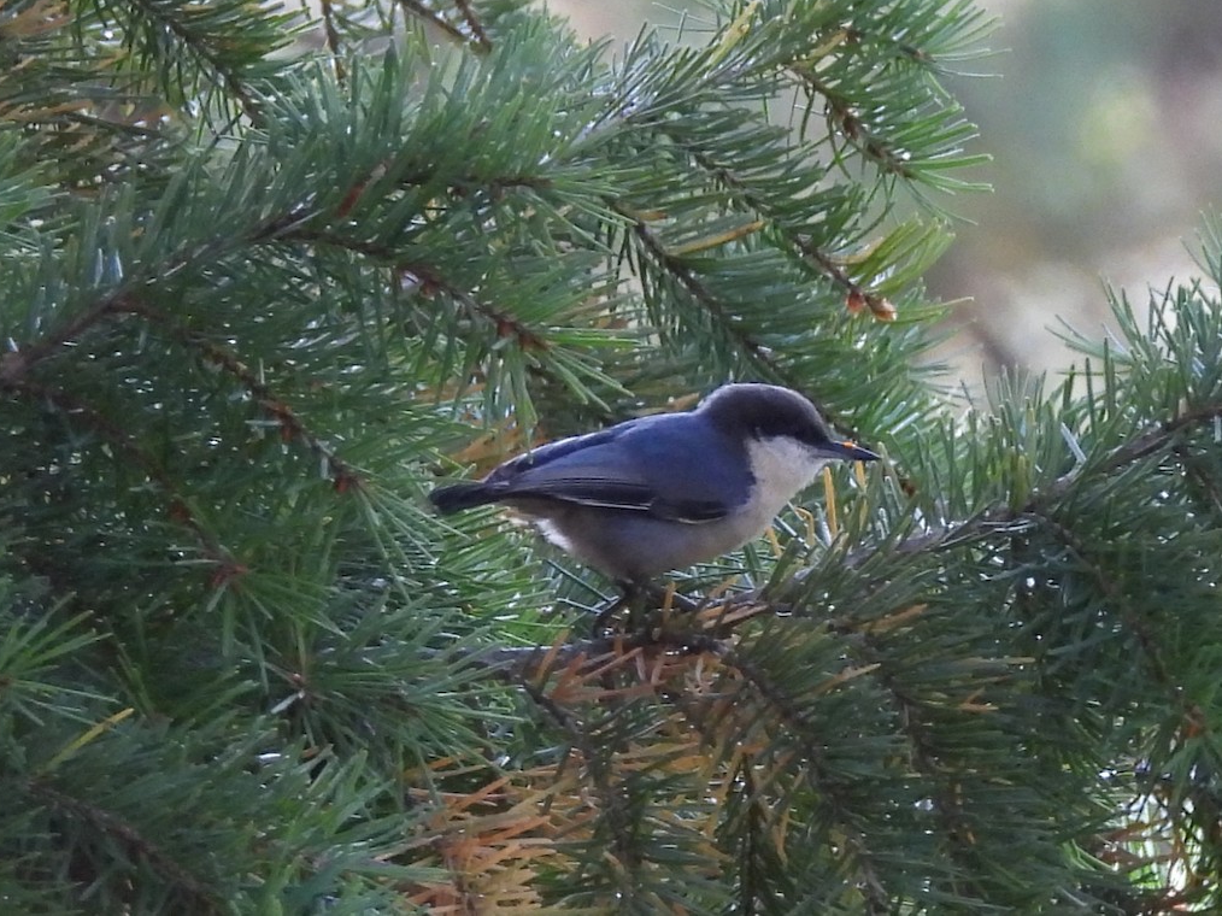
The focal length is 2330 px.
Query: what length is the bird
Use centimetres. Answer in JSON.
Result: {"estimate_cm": 10.2}
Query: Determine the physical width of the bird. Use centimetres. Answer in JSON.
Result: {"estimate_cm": 3.5}
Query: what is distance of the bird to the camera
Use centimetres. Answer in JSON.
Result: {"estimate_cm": 56.5}
